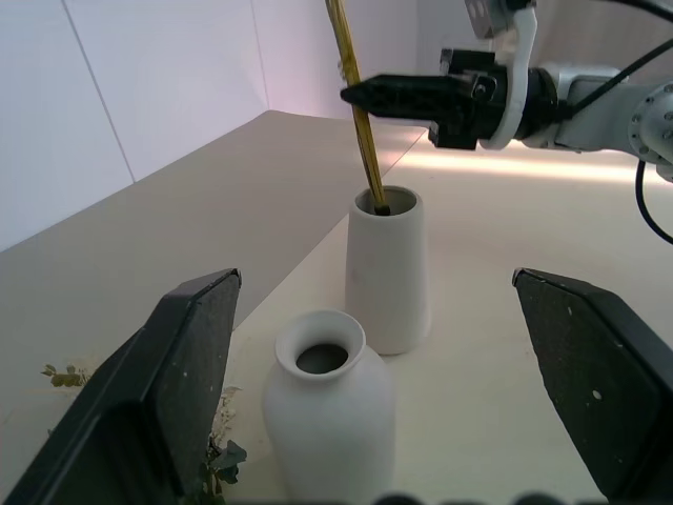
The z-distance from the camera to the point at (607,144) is 28.7 centimeters.
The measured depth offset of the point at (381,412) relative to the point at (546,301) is 13.3 centimeters.
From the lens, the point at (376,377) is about 22.6 centimeters away.
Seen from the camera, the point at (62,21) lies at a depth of 56.7 centimeters.
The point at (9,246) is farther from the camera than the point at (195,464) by 50.5 centimeters.
